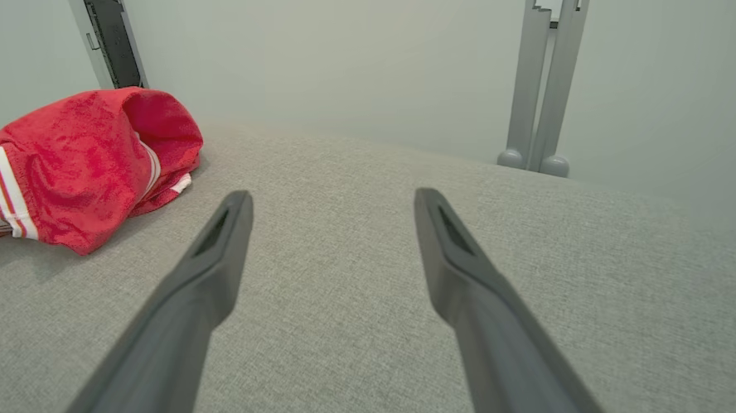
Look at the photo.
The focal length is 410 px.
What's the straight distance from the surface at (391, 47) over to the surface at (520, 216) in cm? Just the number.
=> 47.2
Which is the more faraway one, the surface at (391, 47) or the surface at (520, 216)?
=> surface at (391, 47)
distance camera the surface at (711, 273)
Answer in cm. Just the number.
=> 28.9
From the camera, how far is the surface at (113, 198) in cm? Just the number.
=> 31.8
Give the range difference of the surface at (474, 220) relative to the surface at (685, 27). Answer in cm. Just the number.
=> -19.8
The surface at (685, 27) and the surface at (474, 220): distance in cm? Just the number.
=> 44.3
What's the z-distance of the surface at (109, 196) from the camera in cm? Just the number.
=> 31.6
